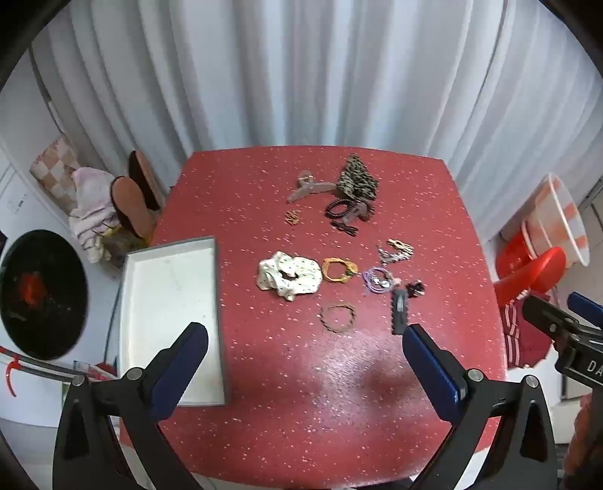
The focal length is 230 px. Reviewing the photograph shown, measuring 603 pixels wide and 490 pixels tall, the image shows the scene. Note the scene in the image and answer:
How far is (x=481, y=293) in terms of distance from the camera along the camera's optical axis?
38.8 cm

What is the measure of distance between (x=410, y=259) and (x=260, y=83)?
1.858 feet

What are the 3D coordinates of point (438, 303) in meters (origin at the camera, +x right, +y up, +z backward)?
(0.250, -0.085, -0.379)

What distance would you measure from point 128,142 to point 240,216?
61.4 centimetres

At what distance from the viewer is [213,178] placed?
1.746 feet

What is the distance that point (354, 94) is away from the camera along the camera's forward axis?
0.52m

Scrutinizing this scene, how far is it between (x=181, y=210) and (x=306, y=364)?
0.43 meters

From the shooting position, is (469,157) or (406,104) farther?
(469,157)

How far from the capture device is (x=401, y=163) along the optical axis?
566 millimetres

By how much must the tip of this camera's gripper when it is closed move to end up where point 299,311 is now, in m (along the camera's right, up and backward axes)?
(-0.008, -0.053, -0.247)

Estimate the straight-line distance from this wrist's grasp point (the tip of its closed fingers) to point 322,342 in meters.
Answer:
0.24

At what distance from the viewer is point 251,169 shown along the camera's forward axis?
0.54 m

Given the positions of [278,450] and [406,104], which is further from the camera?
[406,104]

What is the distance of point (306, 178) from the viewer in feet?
1.61

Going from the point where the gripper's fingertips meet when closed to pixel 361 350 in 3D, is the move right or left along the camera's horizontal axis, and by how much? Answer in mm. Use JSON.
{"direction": "right", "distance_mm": 93}

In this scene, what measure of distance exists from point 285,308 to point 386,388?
8.39 inches

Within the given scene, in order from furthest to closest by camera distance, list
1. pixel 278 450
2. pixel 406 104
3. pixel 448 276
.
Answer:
pixel 406 104
pixel 448 276
pixel 278 450

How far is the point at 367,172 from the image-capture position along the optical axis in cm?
47.7

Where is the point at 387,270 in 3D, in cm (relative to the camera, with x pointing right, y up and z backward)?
(15.4, -2.2, -41.1)

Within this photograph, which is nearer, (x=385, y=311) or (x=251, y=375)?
(x=251, y=375)

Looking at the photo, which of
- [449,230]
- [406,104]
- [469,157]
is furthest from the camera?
[469,157]

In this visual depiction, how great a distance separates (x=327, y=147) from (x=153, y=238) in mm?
496

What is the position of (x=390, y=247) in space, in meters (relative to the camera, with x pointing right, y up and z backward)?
(0.168, 0.022, -0.435)

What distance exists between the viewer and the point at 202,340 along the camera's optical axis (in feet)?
0.32

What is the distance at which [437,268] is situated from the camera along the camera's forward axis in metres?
0.41

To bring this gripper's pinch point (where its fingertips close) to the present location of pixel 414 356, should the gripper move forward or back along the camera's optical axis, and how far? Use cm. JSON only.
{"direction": "back", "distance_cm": 3.7}

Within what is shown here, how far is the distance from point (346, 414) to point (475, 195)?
0.93m
